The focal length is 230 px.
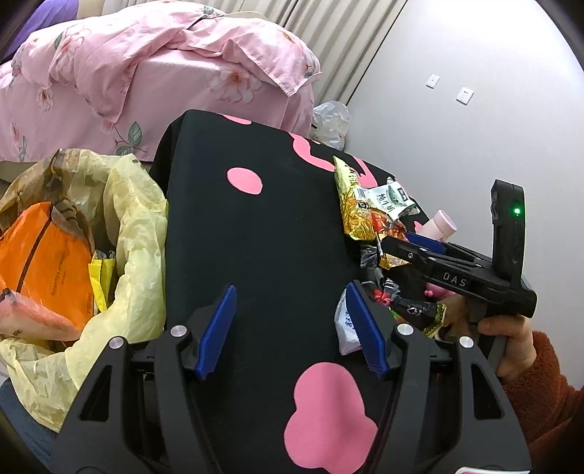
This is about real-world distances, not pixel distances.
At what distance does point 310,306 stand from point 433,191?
39.33 inches

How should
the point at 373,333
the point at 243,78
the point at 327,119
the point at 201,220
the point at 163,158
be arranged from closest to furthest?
the point at 373,333, the point at 201,220, the point at 163,158, the point at 243,78, the point at 327,119

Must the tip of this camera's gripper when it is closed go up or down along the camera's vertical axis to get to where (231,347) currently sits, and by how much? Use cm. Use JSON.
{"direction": "down", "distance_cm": 3.2}

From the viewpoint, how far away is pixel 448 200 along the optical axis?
78.5 cm

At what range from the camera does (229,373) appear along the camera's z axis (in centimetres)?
10.4

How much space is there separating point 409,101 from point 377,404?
60.01 inches

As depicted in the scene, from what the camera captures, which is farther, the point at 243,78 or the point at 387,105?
the point at 387,105

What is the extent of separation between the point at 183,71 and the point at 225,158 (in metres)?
0.290

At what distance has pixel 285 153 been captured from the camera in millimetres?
312

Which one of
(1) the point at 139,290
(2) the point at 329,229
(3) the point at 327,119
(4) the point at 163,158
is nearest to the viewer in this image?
(1) the point at 139,290

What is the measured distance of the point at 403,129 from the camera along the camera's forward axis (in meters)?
1.134

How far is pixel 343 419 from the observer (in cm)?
10.6

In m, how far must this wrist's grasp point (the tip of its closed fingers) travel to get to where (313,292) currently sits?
0.046

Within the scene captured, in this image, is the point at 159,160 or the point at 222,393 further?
the point at 159,160

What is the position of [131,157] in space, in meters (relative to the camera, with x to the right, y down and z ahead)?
(-0.158, -0.076, 0.174)

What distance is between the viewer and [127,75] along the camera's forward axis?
0.926 feet

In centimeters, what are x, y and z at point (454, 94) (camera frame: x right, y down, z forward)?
(83.1, -69.9, 73.1)

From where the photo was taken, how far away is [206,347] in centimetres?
7.1

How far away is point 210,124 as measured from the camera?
0.912 feet

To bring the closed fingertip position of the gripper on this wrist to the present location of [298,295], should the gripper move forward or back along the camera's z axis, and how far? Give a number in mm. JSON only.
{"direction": "forward", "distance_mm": 33}

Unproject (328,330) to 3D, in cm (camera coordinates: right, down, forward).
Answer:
(2.9, 7.2, 15.3)

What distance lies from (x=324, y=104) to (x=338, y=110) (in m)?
0.136

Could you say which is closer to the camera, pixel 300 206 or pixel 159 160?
pixel 300 206

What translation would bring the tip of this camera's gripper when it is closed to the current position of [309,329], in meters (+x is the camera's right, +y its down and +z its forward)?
(0.014, 0.033, 0.017)

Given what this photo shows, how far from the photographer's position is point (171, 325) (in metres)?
0.110

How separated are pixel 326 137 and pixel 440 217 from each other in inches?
62.58

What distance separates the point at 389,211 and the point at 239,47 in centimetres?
39.3
